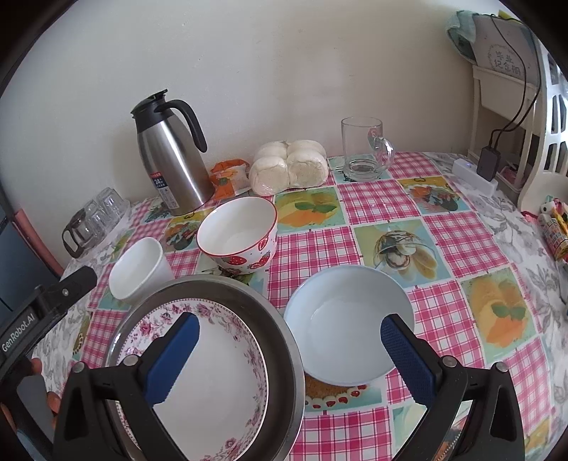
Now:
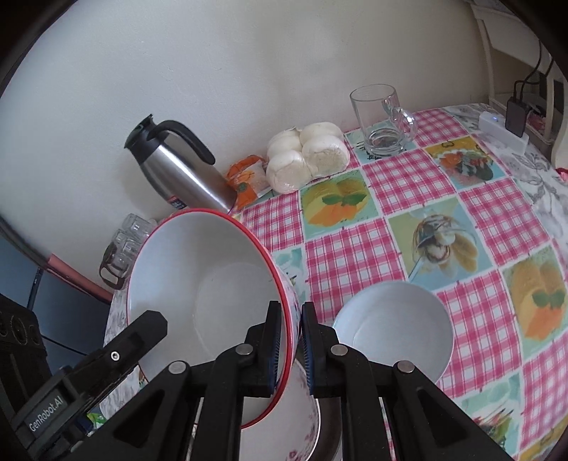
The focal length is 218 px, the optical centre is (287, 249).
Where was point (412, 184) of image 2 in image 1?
[380, 204]
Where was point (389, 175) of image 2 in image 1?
[360, 194]
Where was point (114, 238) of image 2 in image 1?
[85, 206]
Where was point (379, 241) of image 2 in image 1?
[342, 244]
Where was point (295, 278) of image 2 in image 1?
[255, 266]
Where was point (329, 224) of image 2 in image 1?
[297, 225]
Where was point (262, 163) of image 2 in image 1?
[246, 167]
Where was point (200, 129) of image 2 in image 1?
[199, 123]
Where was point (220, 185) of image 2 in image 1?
[202, 178]
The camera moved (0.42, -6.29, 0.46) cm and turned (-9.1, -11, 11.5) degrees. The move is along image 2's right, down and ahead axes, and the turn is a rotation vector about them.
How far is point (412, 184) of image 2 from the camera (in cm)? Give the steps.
Same point in image 1: (380, 204)
Lens distortion: too large to triangulate
Depth by eye ~ 28.0 cm
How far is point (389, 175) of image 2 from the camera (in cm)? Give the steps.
Same point in image 1: (360, 194)
Lens distortion: too large to triangulate
Depth by eye ~ 31.1 cm
